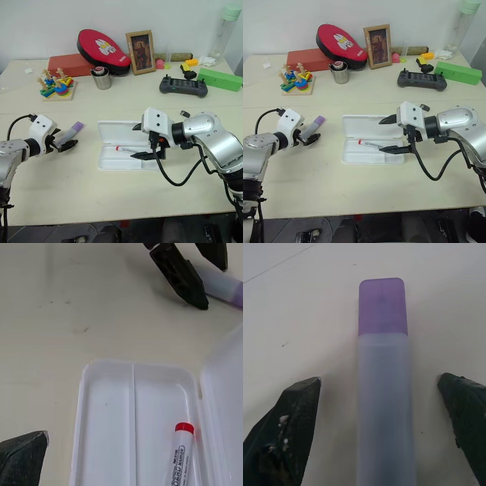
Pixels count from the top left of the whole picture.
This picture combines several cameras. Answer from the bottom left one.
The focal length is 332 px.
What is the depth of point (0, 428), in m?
0.222
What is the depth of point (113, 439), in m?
0.228
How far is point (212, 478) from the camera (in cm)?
21.1
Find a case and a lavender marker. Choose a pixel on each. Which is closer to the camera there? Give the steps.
Case: pixel (110, 481), depth: about 21.2 cm
Lavender marker: pixel (235, 288), depth: about 32.5 cm
Depths: 21.2 < 32.5
Closer: case
